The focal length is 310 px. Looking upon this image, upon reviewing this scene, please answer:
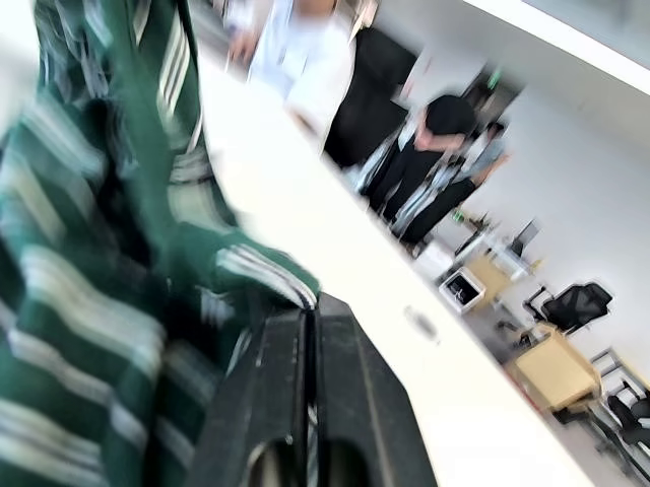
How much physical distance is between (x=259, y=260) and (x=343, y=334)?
3.2cm

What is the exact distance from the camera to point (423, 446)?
52 millimetres

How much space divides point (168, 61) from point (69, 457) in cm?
15.6

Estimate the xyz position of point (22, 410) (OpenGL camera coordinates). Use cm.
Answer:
(-9.8, -4.8, -9.9)

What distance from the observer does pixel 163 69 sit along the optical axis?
0.430 ft

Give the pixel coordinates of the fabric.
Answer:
[103, 255]

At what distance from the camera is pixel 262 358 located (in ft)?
0.21

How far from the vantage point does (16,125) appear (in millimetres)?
140

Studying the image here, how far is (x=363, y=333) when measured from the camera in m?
0.07

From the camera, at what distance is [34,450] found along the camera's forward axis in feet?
0.32

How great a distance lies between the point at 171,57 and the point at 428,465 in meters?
0.17

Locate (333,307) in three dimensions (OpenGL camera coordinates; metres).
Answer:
(0.003, -0.011, -0.076)

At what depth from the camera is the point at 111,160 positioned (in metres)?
0.15

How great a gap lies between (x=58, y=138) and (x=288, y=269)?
0.460ft

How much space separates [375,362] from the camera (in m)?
0.06
